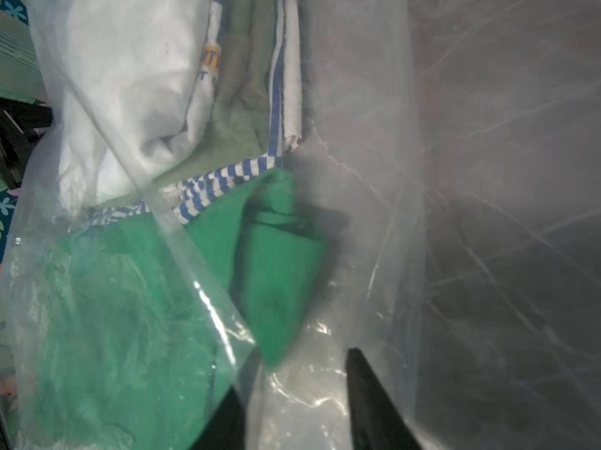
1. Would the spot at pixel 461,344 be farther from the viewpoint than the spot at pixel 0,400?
No
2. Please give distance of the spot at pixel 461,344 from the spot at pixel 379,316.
Roughly 3.3 cm in a straight line.
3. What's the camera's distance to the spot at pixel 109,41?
Roughly 15.5 cm.
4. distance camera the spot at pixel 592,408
About 8.7 cm.
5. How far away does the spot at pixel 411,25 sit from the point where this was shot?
It's about 13.4 cm away.
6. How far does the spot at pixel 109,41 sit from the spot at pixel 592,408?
About 28.2 cm, straight-line.
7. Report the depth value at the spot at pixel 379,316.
About 12.2 cm.
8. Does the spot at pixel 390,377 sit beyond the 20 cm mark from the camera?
No
